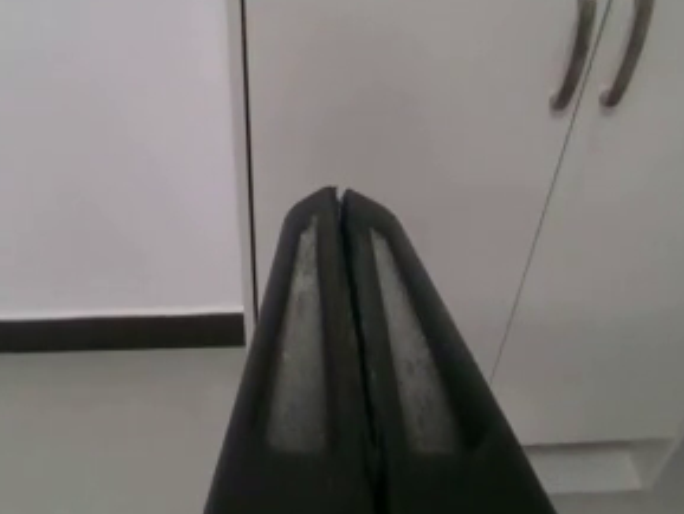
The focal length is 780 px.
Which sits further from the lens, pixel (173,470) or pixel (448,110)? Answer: pixel (173,470)
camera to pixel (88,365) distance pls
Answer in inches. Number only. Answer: 43.6
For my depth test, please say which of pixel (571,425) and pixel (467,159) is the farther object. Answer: pixel (571,425)
